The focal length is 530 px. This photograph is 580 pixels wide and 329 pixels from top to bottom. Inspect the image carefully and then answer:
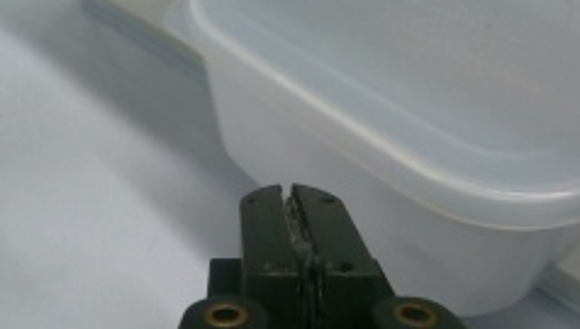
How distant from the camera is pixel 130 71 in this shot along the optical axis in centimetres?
25.5

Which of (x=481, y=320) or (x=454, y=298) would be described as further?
(x=481, y=320)

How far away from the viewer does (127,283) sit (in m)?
0.180

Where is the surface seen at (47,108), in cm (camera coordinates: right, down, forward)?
(-11.4, -2.6, 24.1)

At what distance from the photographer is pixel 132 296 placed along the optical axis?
6.97 inches

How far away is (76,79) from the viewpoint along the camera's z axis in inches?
9.96

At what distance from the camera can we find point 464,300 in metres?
0.149

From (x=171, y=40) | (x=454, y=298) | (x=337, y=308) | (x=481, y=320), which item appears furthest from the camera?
(x=171, y=40)

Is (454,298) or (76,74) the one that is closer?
(454,298)

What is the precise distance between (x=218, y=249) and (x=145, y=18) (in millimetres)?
131

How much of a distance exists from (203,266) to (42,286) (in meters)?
0.058

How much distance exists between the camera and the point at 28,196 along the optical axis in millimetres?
206

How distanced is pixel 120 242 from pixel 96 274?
1.5cm

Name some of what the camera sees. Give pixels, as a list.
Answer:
- translucent white plastic container [486, 91]

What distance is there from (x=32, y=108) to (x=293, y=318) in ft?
0.687

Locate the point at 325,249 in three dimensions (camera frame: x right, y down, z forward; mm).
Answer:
(5, 13, 83)

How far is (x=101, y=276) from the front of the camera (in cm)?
18.2

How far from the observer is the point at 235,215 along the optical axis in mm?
199
